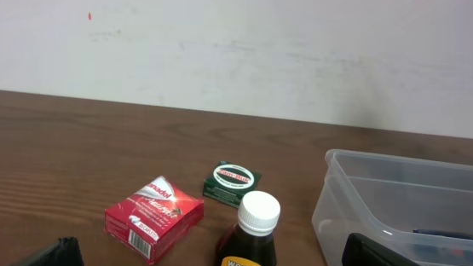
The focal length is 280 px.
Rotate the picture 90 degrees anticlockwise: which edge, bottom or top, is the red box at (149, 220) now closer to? bottom
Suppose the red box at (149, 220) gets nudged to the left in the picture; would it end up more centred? no
